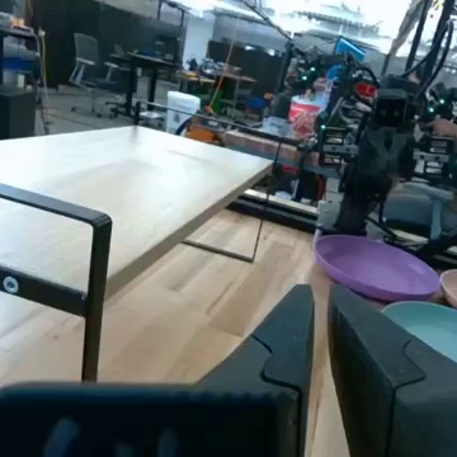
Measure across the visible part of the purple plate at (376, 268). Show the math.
Actual span ≈ 19.8 cm
Edges: (315, 247), (435, 291)
Span in the image = sqrt((435 - 315)^2 + (291 - 247)^2) = 128 px
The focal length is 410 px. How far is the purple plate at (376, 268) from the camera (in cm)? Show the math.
Distance from the camera = focal length * actual span / span in the image = 410 * 19.8 / 128 = 63.4 cm
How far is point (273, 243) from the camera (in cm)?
70.4
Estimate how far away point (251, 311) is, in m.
0.48
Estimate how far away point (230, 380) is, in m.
0.06
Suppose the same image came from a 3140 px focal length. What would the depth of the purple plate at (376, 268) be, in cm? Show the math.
Distance from the camera = focal length * actual span / span in the image = 3140 * 19.8 / 128 = 485.7 cm
